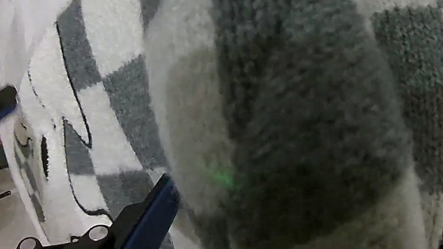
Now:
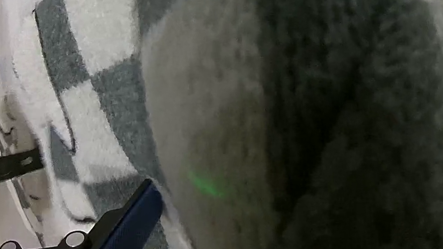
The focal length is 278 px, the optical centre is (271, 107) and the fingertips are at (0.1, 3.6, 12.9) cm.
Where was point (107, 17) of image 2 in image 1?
[119, 26]
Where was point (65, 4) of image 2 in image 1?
[83, 16]
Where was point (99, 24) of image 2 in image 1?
[113, 32]
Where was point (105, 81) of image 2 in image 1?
[114, 82]
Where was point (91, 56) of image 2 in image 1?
[103, 61]
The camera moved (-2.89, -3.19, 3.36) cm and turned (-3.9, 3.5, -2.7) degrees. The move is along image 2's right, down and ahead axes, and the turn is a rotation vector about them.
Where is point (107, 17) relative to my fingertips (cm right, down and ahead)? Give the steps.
Same point in image 1: (119, 26)
Lens distortion: too large to triangulate
Depth by eye ≈ 11.0 cm
Right of the camera ≈ -7.8 cm
Down from the camera ≈ -4.3 cm
Offset = (right, down, depth) - fingertips = (-7.8, -4.3, 11.0) - (0.1, 3.6, 12.9) = (-7.9, -7.9, -1.9) cm
Would the fingertips close on that exact spot? no
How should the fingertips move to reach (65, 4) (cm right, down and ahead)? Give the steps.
Same point in image 1: (83, 16)
Lens distortion: too large to triangulate
Depth by eye ≈ 12.8 cm
Right of the camera ≈ -12.8 cm
Down from the camera ≈ -6.4 cm
Offset = (right, down, depth) - fingertips = (-12.8, -6.4, 12.8) - (0.1, 3.6, 12.9) = (-12.9, -10.0, -0.1) cm
Would the fingertips close on that exact spot? no
